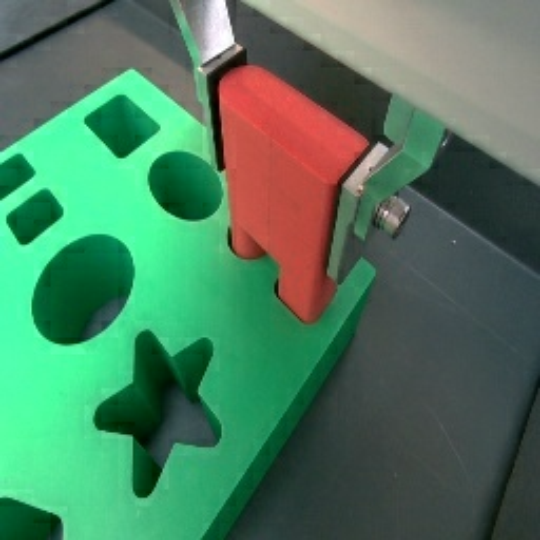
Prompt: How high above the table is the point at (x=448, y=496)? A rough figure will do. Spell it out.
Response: zero millimetres

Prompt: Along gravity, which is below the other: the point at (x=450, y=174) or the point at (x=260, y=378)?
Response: the point at (x=450, y=174)

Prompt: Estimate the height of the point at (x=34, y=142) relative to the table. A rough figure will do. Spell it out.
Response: forty-eight millimetres

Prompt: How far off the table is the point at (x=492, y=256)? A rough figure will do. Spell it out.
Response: zero millimetres

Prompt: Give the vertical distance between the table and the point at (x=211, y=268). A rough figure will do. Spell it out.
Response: forty-nine millimetres

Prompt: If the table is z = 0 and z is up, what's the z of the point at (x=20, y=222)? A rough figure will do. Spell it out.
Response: forty-one millimetres

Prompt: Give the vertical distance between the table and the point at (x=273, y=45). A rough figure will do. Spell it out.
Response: thirty-six millimetres

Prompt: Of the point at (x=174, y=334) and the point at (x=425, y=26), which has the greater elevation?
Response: the point at (x=425, y=26)

